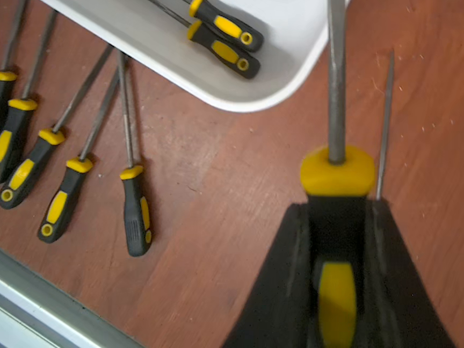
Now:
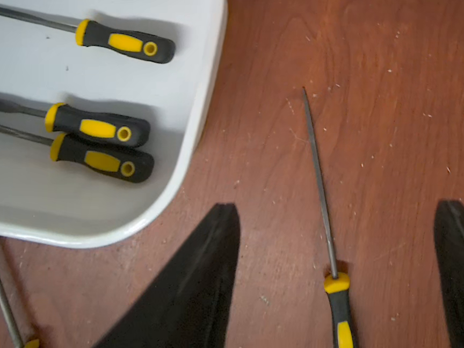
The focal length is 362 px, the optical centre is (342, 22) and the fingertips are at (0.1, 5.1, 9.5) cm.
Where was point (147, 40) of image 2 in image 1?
out of view
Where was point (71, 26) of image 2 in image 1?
out of view
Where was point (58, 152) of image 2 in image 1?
[193, 33]
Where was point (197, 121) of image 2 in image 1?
[319, 51]
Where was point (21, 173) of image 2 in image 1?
[163, 38]
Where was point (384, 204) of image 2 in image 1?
[432, 167]
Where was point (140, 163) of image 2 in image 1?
[251, 64]
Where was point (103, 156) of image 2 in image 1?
[227, 48]
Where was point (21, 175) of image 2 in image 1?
[163, 40]
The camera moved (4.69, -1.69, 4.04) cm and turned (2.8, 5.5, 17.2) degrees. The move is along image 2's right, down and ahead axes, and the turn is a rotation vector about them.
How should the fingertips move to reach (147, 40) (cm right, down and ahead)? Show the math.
Match in image 1: out of view, so can't triangulate
Estimated depth ≈ 22.5 cm
Right of the camera = (x - centre x) × depth / focal length = (147 - 342) × 22.5 / 362 = -12.1 cm
Down from the camera = (y - centre y) × depth / focal length = (40 - 22) × 22.5 / 362 = 1.1 cm
From the fingertips = (right, down, depth) - fingertips = (-12.1, 1.1, 22.5) - (0.1, 5.1, 9.5) = (-12.2, -4.0, 13.0) cm
Between the fingers? no
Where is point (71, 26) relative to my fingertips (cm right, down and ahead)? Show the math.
Match in image 1: out of view, so can't triangulate
Estimated depth ≈ 23.2 cm
Right of the camera = (x - centre x) × depth / focal length = (71 - 342) × 23.2 / 362 = -17.4 cm
Down from the camera = (y - centre y) × depth / focal length = (26 - 22) × 23.2 / 362 = 0.3 cm
From the fingertips = (right, down, depth) - fingertips = (-17.4, 0.3, 23.2) - (0.1, 5.1, 9.5) = (-17.5, -4.8, 13.7) cm
Between the fingers? no
